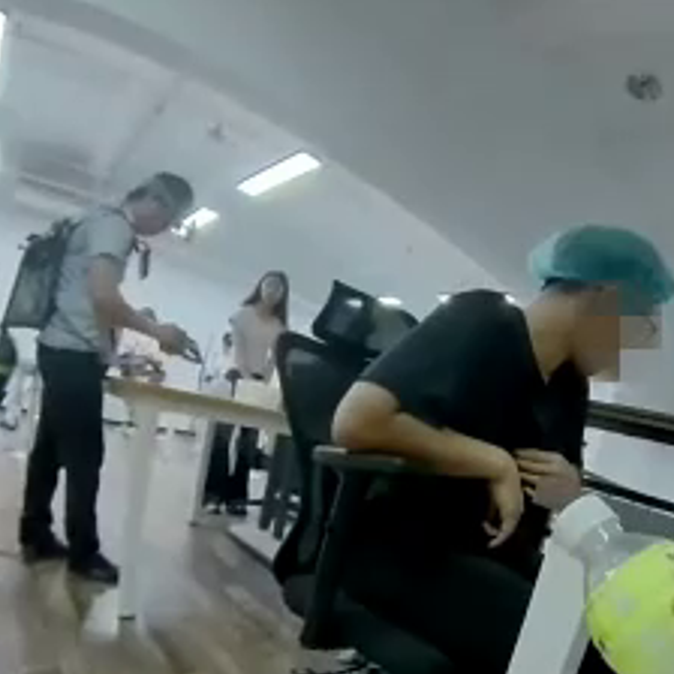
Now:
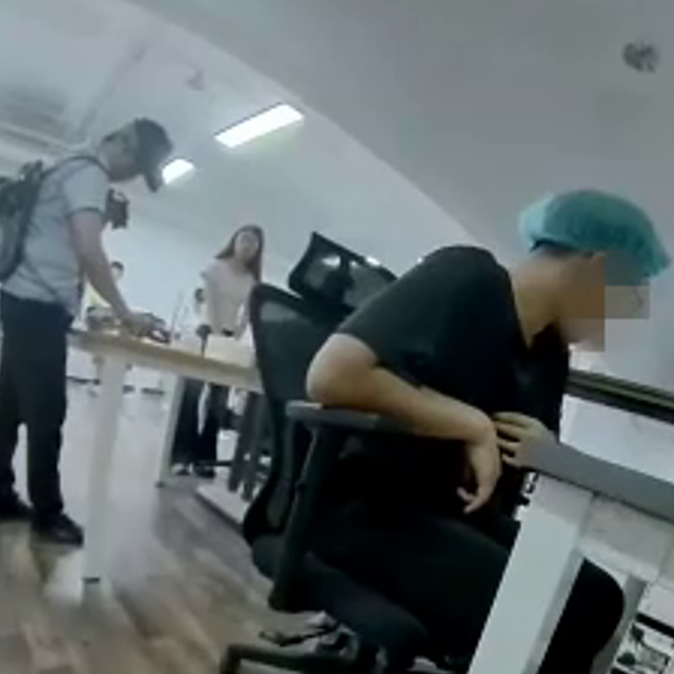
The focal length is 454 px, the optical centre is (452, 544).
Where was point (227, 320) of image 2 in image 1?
[255, 364]
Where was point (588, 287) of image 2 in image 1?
[601, 320]
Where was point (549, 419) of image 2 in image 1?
[570, 453]
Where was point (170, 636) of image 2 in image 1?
[203, 672]
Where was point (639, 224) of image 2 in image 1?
[645, 254]
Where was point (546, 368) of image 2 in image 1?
[564, 404]
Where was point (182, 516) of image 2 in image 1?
[214, 554]
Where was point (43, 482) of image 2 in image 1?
[80, 523]
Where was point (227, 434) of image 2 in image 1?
[257, 474]
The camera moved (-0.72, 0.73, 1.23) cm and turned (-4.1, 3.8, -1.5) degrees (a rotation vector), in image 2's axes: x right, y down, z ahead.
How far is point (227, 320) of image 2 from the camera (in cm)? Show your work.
Match in image 1: (255, 364)
Lens distortion: too large to triangulate
Estimated depth ~ 248.2 cm
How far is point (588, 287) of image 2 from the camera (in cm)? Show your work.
Match in image 1: (601, 320)
Lens distortion: too large to triangulate
Estimated depth ~ 70.0 cm
